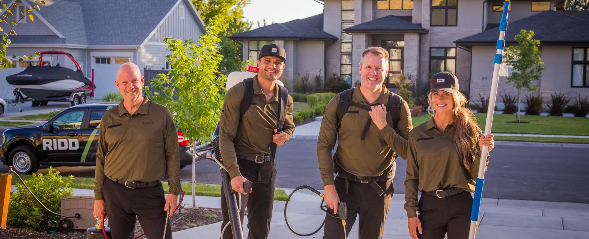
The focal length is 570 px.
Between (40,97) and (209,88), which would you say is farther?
(40,97)

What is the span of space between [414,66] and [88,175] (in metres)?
23.8

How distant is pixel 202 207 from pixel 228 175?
14.6ft

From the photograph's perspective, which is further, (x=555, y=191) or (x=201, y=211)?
(x=555, y=191)

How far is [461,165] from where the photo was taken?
4.19m

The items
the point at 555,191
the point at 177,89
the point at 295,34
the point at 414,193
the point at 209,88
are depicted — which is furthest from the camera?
the point at 295,34

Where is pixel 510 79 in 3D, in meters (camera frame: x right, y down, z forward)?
(9.14, -1.71, 24.12)

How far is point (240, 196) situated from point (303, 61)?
106 feet

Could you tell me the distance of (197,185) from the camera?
1119 centimetres

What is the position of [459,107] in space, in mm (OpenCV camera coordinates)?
(1246, -93, 4312)

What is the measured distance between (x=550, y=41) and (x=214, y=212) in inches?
970

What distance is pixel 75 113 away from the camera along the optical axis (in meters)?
12.4

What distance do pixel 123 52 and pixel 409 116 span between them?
32054mm

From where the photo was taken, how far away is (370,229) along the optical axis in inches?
189

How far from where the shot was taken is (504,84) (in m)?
31.0

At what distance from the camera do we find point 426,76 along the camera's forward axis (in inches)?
1339

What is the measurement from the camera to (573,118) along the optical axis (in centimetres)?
2544

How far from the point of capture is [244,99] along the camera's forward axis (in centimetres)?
507

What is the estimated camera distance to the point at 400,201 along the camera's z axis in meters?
10.0

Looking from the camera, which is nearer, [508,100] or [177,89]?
[177,89]

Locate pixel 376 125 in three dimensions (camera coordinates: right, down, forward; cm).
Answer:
(67, 5, 465)

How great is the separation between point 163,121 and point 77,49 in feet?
106

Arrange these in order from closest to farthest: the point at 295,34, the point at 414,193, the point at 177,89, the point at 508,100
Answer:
the point at 414,193
the point at 177,89
the point at 508,100
the point at 295,34
